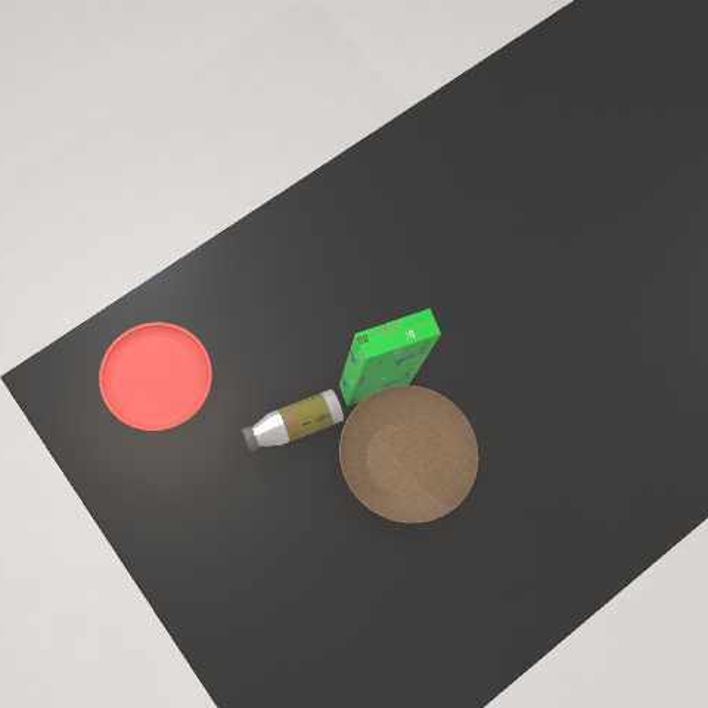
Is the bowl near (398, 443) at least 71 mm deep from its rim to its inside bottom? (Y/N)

N.

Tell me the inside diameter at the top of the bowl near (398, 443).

Approximately 171 mm.

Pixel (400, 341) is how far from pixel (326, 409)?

Approximately 191 mm.

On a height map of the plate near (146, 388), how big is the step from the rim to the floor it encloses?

Approximately 8 mm.

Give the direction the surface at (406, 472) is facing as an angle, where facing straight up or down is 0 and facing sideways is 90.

Approximately 0 degrees.

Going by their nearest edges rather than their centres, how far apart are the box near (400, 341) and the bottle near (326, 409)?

Approximately 15 mm.

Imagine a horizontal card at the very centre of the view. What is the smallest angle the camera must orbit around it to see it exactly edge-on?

Approximately 72 degrees.

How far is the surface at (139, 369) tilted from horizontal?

Approximately 0 degrees.

